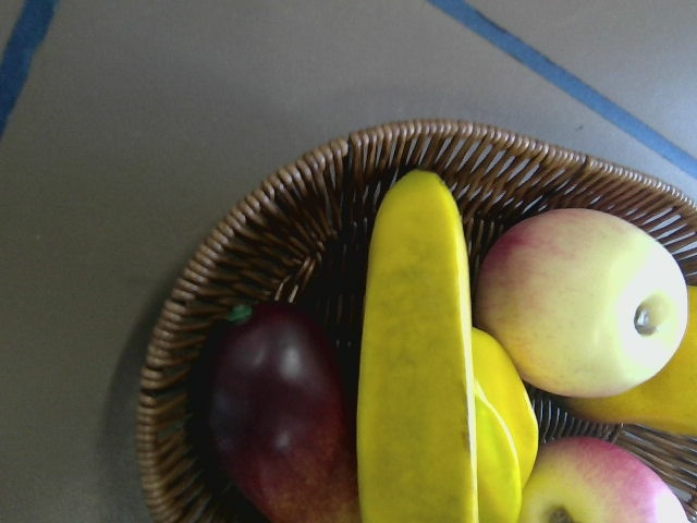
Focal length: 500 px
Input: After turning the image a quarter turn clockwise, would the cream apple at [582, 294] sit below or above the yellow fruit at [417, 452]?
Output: Below.
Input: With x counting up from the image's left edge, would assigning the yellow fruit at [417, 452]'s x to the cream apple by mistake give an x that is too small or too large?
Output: Too small.
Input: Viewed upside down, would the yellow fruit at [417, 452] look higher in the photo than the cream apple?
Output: Yes.
